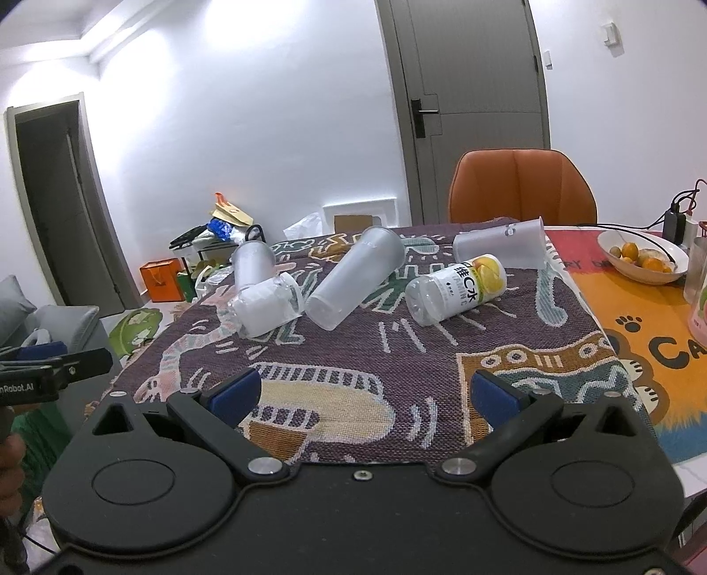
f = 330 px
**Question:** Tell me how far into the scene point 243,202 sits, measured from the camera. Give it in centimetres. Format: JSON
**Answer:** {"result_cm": 208.7}

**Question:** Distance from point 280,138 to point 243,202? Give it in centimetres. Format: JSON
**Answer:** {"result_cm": 51.8}

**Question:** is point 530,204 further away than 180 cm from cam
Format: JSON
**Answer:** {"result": false}

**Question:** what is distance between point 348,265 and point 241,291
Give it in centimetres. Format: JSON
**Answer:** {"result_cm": 16.8}

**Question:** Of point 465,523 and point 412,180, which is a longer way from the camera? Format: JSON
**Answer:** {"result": "point 412,180"}

